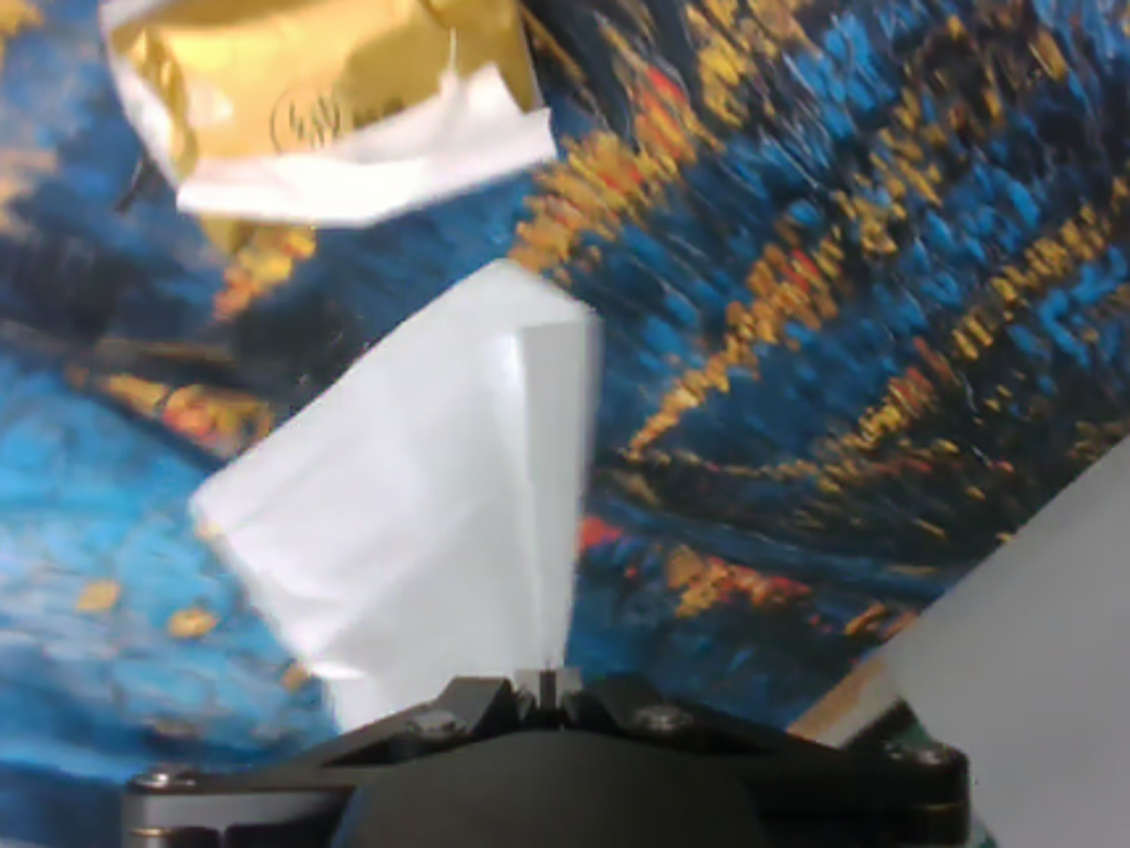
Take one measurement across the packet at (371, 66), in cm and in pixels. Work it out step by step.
Actual size ≈ 13.5 cm
Endpoints: (143, 137), (520, 21)
Size in the image = √((520 − 143)² + (137 − 21)²) = 394 px
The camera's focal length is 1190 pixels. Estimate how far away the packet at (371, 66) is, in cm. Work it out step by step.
Depth = focal length × actual size / size in the image = 1190 × 13.5 / 394 = 40.8 cm
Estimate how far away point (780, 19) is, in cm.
51.1
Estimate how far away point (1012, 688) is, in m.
0.90
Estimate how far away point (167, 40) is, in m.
0.39
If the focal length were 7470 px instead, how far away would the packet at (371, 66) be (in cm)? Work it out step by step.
Depth = focal length × actual size / size in the image = 7470 × 13.5 / 394 = 256.0 cm
